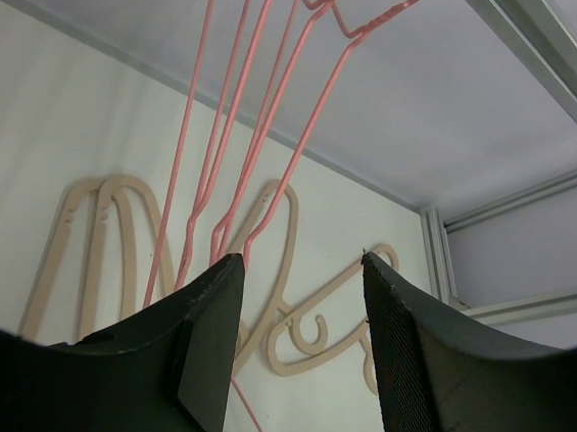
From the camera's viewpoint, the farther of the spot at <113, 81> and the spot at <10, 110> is the spot at <113, 81>.
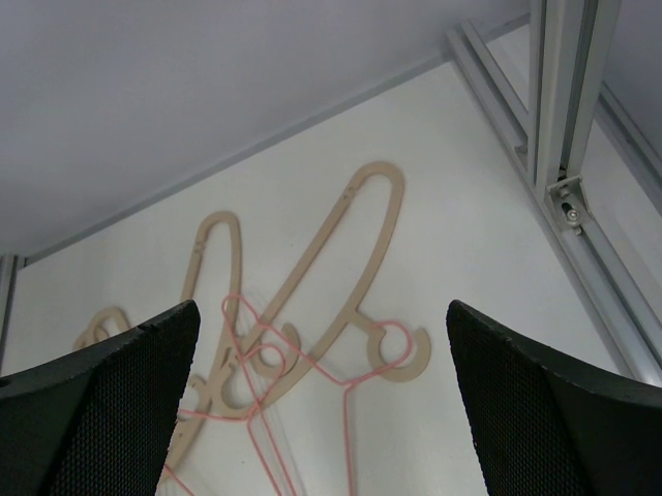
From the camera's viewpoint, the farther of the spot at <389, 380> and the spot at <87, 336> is the spot at <87, 336>.
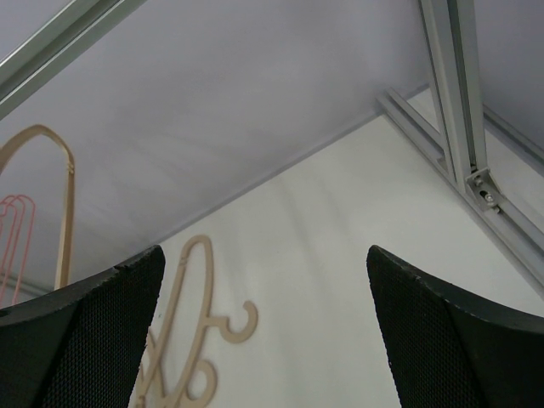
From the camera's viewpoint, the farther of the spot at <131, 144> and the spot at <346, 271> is the spot at <131, 144>.
